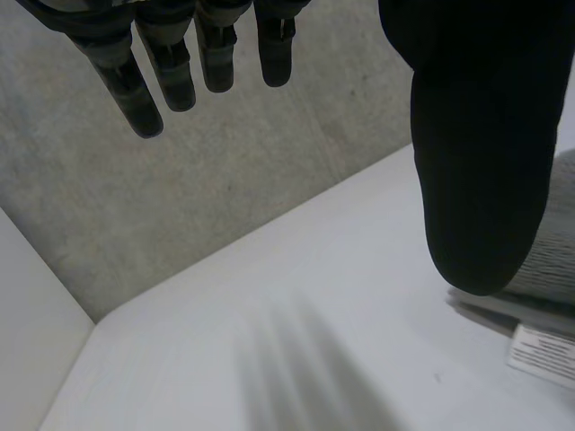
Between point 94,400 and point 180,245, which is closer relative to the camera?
point 94,400

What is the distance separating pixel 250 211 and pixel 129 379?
1.201 ft

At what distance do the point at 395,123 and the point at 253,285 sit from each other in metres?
0.463

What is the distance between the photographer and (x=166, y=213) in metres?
0.674

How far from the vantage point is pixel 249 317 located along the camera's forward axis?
46.1 centimetres

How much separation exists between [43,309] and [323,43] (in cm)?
67.6

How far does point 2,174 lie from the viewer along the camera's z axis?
595 millimetres

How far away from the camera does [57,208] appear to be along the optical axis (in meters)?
0.627

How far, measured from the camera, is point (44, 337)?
1.734 ft

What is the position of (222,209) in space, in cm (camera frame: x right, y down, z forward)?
(-13.0, -1.8, 69.8)

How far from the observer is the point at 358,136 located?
733mm

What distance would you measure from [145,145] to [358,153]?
421 mm

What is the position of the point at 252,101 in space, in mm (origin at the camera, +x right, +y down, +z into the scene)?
(-69, -221, 665)

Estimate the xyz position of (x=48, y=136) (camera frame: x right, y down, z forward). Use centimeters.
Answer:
(-41.0, -14.1, 59.8)

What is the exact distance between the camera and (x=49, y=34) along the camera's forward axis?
0.567 meters

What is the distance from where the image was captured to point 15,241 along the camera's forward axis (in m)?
0.589

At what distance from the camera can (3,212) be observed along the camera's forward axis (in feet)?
1.965

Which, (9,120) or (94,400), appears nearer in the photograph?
(94,400)

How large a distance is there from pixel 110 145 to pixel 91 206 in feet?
0.382

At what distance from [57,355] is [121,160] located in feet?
1.096

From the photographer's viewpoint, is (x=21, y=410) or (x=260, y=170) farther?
(x=260, y=170)
